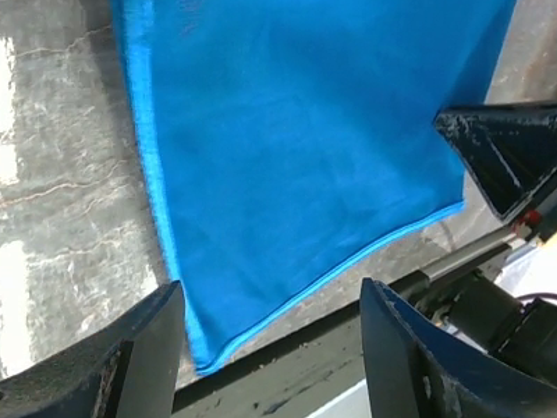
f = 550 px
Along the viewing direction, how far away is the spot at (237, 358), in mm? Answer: 357 mm, roughly.
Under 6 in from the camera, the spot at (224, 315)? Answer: no
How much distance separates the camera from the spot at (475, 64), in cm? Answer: Around 33 cm.
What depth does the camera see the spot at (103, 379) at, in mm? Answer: The camera is 82 mm from the spot at (103, 379).
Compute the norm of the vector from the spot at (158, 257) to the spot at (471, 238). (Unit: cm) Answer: Approximately 39 cm.
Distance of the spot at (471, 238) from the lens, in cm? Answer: About 56 cm from the camera.
